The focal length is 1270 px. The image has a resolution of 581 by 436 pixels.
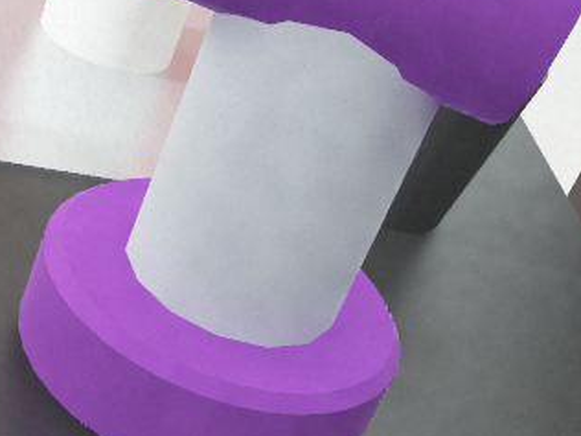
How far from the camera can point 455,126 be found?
19.46 inches

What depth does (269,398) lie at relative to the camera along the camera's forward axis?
1.103 feet

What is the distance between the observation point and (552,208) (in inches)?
24.01

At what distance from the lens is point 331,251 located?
1.126ft

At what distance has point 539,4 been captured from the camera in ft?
0.948

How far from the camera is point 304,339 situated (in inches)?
14.20

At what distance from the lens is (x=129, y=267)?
362 millimetres

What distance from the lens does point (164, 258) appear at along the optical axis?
350mm
